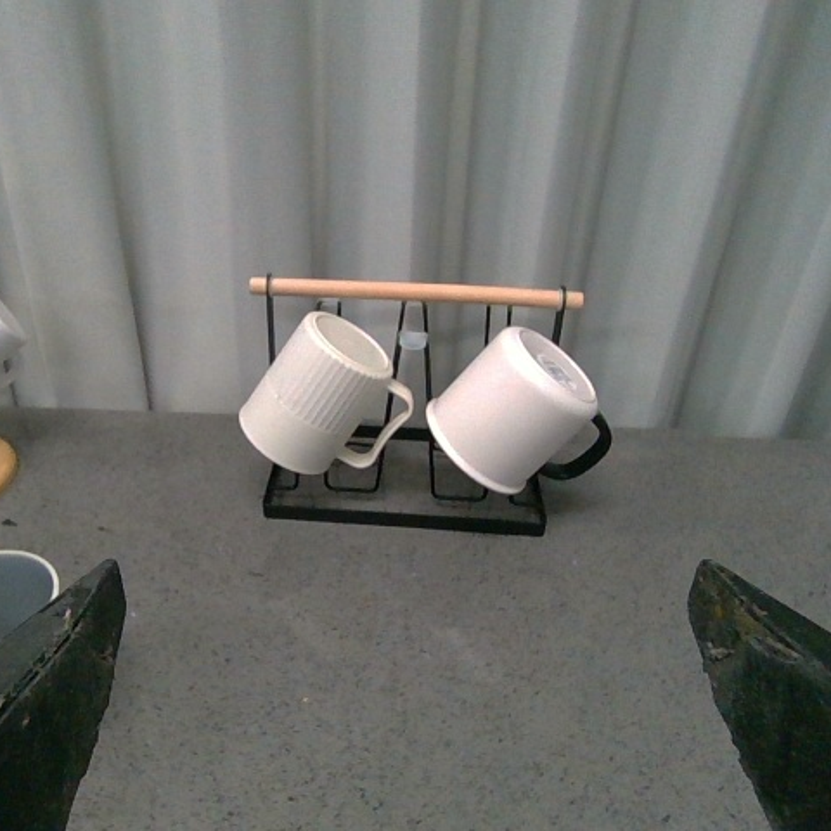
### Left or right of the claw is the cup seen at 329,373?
left

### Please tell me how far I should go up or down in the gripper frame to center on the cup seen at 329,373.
13.7 centimeters down

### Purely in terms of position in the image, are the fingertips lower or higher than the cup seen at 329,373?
lower

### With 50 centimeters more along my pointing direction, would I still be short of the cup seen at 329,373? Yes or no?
no

